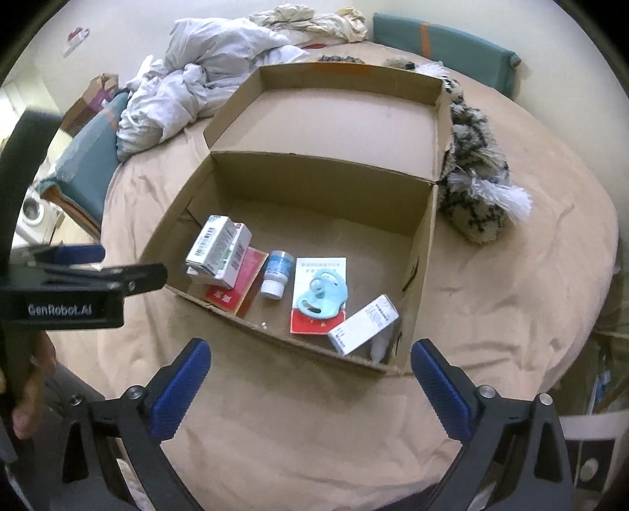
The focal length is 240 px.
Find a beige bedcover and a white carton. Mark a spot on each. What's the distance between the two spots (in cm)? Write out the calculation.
Beige bedcover: at (278, 430), depth ≈ 20.3 cm
White carton: at (378, 315), depth ≈ 19.5 cm
Difference in the image plane ≈ 15.4 cm
Depth difference = 20.3 - 19.5 = 0.8 cm
Distance = sqrt(difference in the image plane^2 + depth difference^2) = sqrt(15.4^2 + 0.8^2) = 15.4 cm
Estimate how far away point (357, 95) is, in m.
0.26
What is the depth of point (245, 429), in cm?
20.6
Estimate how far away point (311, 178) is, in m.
0.24
